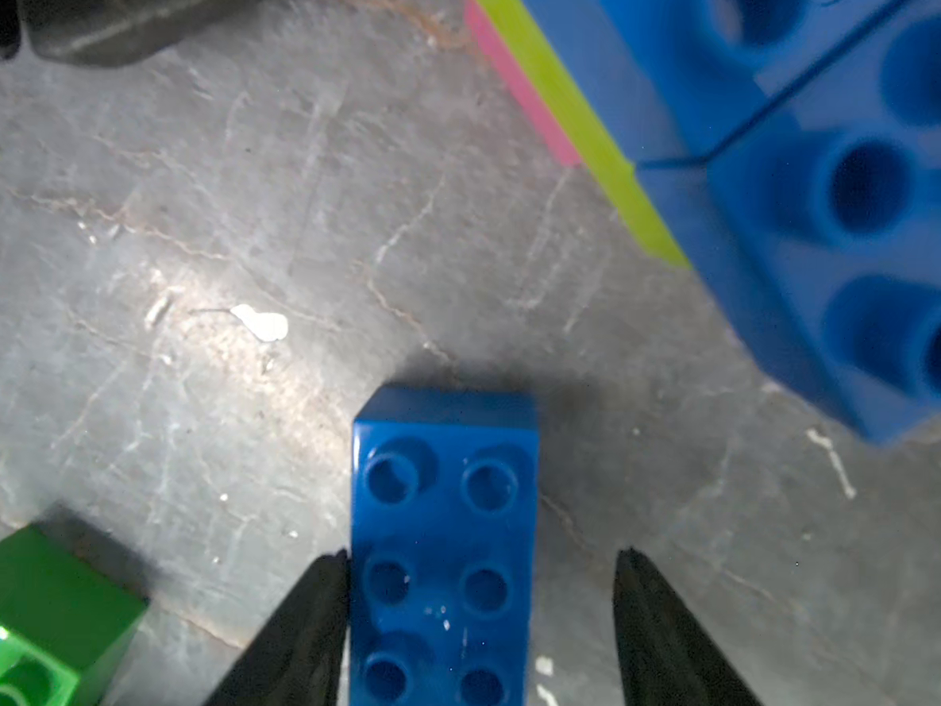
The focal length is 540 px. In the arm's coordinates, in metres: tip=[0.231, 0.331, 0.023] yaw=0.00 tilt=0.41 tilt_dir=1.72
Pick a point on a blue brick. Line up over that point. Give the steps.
Blue brick: pixel (443, 485)
Spot straight below the gripper: (486, 581)
Gap right in the image ≈ -0.006 m
Gap up in the image ≈ 0.020 m
Image right, in the arm's axes = (cos(yaw), sin(yaw)) = (cos(0.00), sin(0.00)) = (1.000, 0.000)
Image up, in the arm's axes = (-sin(yaw), cos(yaw)) = (0.000, 1.000)
Move = gap right * image right + gap up * image up = -0.006 * (1.000, 0.000) + 0.020 * (0.000, 1.000) = (-0.006, 0.020) m
Goal = tip + move = (0.231, 0.331) + (-0.006, 0.020) = (0.225, 0.351) m
Length of the move = sqrt((-0.006)^2 + 0.020^2) = 0.021 m
Lined up to begin with (within 0.02 m)? 0.021 >= 0.02, so no
